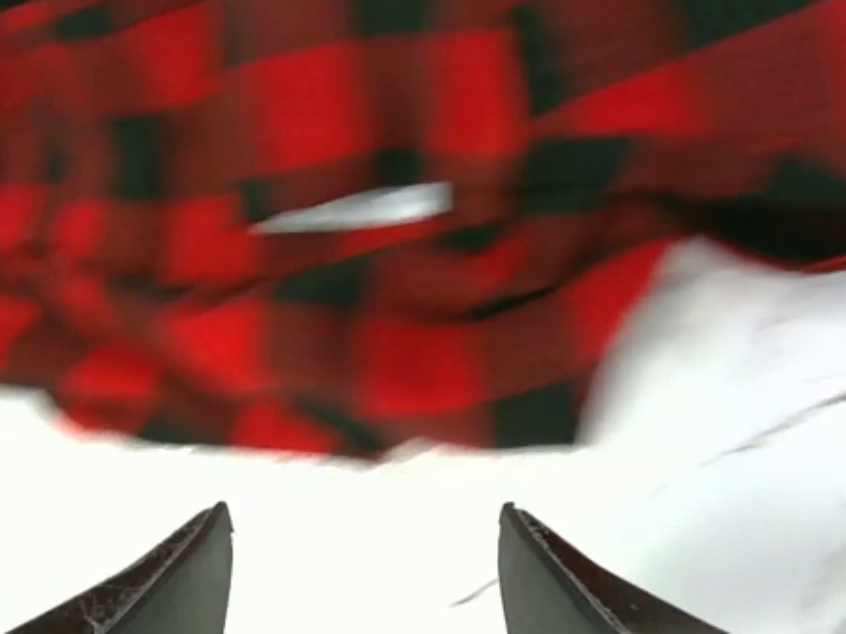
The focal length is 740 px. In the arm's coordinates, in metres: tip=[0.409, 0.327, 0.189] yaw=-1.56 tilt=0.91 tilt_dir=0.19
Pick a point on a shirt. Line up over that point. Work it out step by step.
Shirt: at (339, 195)
Where the gripper would land: (456, 480)
Error right in the picture: about -0.040 m
Error up in the picture: about 0.111 m
Picture right, in the arm's axes = (cos(yaw), sin(yaw)) = (cos(-1.56), sin(-1.56)) = (0.011, -1.000)
Picture up, in the arm's axes = (-sin(yaw), cos(yaw)) = (1.000, 0.011)
Move = error right * picture right + error up * picture up = -0.040 * (0.011, -1.000) + 0.111 * (1.000, 0.011) = (0.111, 0.041) m
Goal = tip + move = (0.409, 0.327) + (0.111, 0.041) = (0.520, 0.368) m
Distance to move = sqrt(0.111^2 + 0.041^2) = 0.118 m
Lined up to begin with (within 0.02 m)? 0.118 >= 0.02, so no
